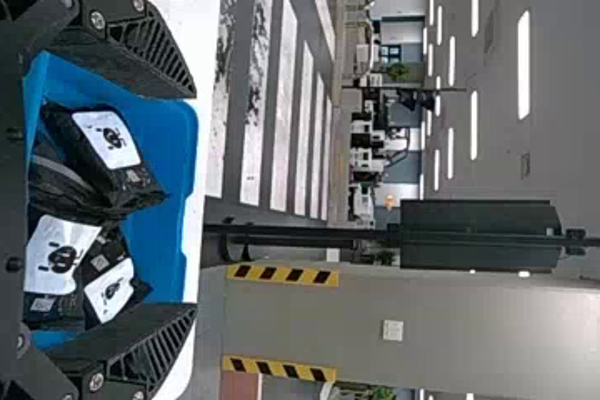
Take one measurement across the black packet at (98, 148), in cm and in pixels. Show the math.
Physical size ≈ 11.9 cm
Opposite edges: (77, 110), (135, 211)
Apparent size = sqrt((135 - 77)^2 + (211 - 110)^2) = 116 px
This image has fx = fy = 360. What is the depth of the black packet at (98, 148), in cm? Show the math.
Distance = focal length * physical size / apparent size = 360 * 11.9 / 116 = 36.9 cm
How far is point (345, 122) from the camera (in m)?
7.36
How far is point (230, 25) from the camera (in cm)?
247.6
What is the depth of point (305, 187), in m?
4.98
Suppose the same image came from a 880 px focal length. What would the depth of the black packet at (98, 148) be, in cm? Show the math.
Distance = focal length * physical size / apparent size = 880 * 11.9 / 116 = 90.3 cm
